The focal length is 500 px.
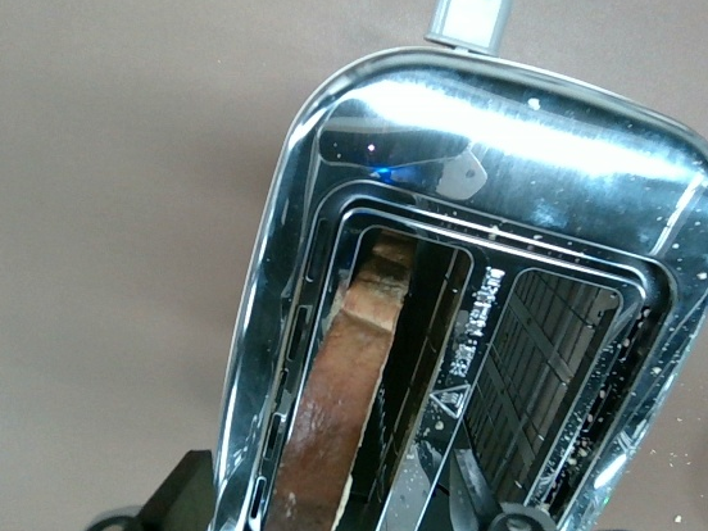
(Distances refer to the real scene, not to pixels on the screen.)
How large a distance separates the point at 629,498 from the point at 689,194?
36.5cm

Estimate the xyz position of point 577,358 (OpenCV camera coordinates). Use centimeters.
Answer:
(8.0, 3.3, 17.4)

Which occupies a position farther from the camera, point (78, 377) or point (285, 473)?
point (78, 377)

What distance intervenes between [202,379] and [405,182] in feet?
0.966

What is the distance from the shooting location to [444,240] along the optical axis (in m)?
0.155

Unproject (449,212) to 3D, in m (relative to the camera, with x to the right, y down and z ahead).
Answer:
(0.029, -0.016, 0.151)

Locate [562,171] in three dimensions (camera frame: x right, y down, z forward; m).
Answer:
(0.061, -0.028, 0.145)

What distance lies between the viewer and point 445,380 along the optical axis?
170 millimetres

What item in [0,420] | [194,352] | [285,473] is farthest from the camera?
[0,420]

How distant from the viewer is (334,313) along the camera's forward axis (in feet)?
0.539

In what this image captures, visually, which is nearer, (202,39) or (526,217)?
(526,217)

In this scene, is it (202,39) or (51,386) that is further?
(51,386)

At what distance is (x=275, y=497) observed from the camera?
0.131 metres

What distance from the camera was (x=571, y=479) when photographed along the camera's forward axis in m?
0.182

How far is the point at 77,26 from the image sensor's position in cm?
31.0

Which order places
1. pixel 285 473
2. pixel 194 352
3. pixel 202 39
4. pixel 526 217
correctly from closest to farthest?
1. pixel 285 473
2. pixel 526 217
3. pixel 202 39
4. pixel 194 352

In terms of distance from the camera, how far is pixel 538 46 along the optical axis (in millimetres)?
303

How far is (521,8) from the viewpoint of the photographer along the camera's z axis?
0.975 ft

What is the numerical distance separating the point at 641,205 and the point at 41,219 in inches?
14.45

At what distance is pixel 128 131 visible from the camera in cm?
32.9

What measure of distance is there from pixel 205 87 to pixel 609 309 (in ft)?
0.881

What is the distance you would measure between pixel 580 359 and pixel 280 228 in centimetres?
11.4

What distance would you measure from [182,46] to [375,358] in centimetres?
26.3
